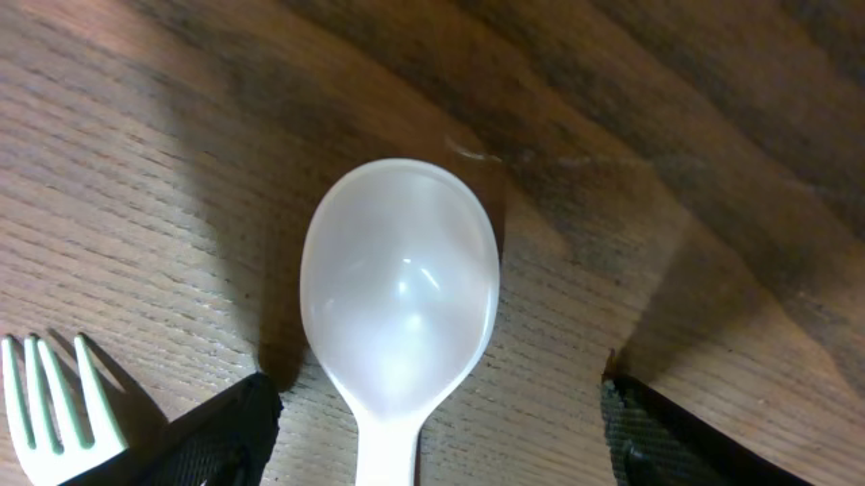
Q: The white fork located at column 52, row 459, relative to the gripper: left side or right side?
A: left
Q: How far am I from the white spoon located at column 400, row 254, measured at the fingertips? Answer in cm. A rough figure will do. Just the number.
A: 4
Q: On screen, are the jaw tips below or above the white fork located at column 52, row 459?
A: above
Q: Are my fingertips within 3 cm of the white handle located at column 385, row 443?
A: yes
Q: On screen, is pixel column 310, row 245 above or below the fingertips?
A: above
